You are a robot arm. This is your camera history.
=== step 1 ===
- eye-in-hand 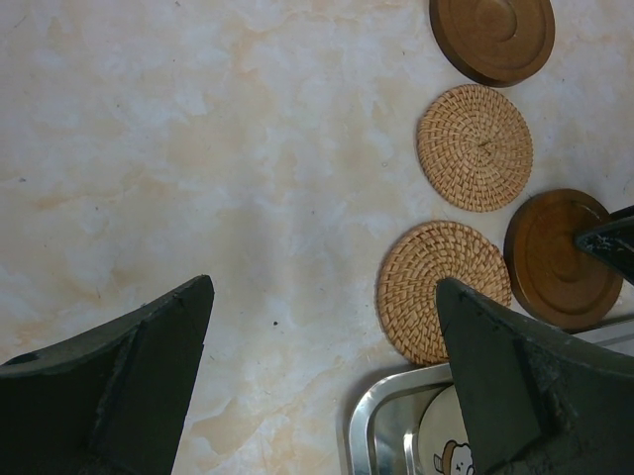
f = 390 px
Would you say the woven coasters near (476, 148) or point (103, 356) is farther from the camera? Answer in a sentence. Ranking the woven coasters near (476, 148) and point (103, 356) by depth, the farther comes out as the woven coasters near (476, 148).
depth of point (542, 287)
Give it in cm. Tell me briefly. In camera coordinates, point (542, 287) has a depth of 29.0 cm.
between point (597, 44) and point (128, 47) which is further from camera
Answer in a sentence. Comparing point (128, 47) and point (597, 44), the more distant object is point (597, 44).
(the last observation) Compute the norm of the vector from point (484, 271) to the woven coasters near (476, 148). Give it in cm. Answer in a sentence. The 3D distance between point (484, 271) and the woven coasters near (476, 148) comes to 9.3 cm.
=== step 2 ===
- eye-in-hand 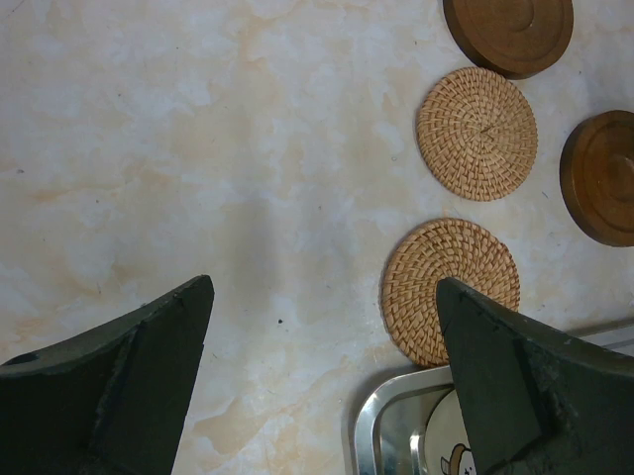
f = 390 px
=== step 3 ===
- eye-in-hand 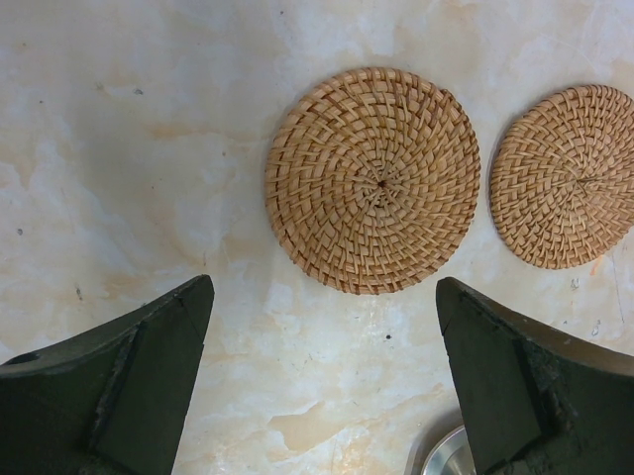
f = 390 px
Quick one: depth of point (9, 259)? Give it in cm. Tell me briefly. In camera coordinates, point (9, 259) has a depth of 16.2 cm.
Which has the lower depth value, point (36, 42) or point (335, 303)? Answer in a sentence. For point (36, 42) versus point (335, 303), closer to the camera is point (36, 42).
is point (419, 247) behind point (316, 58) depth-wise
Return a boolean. true
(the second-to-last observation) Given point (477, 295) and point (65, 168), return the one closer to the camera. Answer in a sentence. Between point (477, 295) and point (65, 168), the lens is nearest to point (477, 295).
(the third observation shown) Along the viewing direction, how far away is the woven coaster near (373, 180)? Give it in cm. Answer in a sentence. Looking through the camera, the woven coaster near (373, 180) is about 18.2 cm away.
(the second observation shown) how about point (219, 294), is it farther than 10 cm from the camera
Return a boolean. true
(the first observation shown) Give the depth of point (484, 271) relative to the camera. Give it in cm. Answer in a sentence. From the look of it, point (484, 271) is 28.3 cm from the camera.
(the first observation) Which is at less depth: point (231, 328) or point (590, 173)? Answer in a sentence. For point (231, 328) versus point (590, 173), closer to the camera is point (231, 328).
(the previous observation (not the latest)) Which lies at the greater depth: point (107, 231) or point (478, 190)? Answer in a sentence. Between point (107, 231) and point (478, 190), the one lying at greater depth is point (478, 190).
